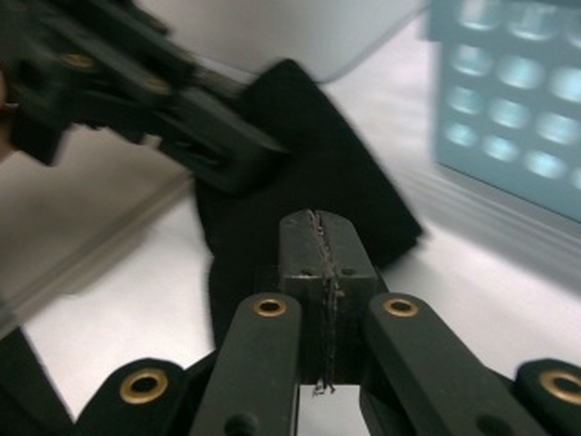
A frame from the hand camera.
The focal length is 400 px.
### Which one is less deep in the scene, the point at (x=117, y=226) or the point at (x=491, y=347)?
point at (x=491, y=347)

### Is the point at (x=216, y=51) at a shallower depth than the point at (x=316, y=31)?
No.

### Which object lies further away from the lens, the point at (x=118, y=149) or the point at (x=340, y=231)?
point at (x=118, y=149)

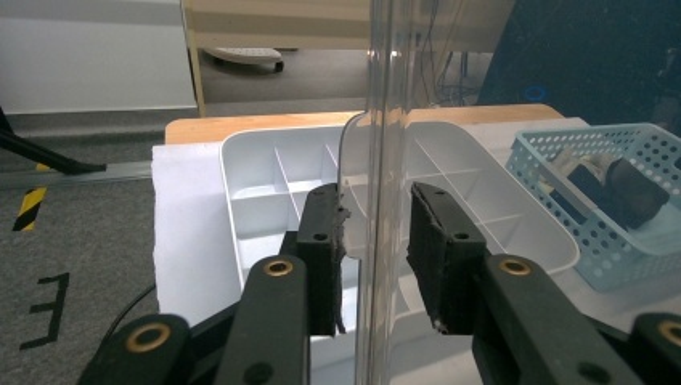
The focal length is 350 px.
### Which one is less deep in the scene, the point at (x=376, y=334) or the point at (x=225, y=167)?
point at (x=376, y=334)

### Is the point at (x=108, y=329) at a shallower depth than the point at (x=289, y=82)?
Yes.

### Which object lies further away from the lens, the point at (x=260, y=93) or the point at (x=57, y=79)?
point at (x=260, y=93)

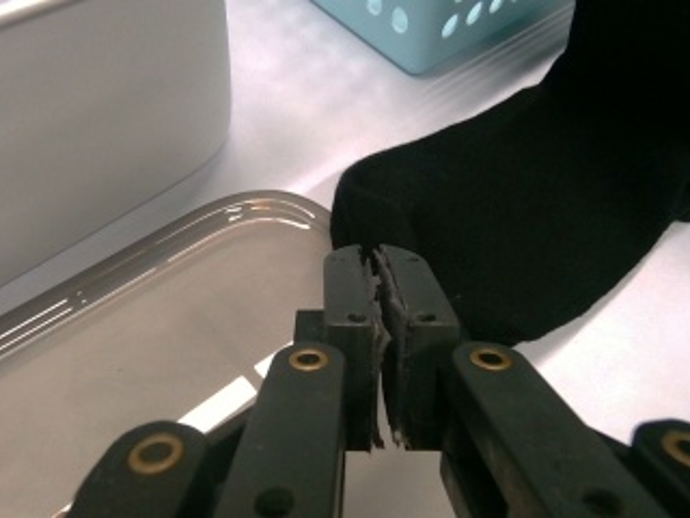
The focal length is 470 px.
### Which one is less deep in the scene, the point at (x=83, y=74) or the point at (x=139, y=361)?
point at (x=83, y=74)

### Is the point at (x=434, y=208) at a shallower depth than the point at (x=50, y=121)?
No.

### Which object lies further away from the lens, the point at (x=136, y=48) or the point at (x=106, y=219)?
point at (x=106, y=219)

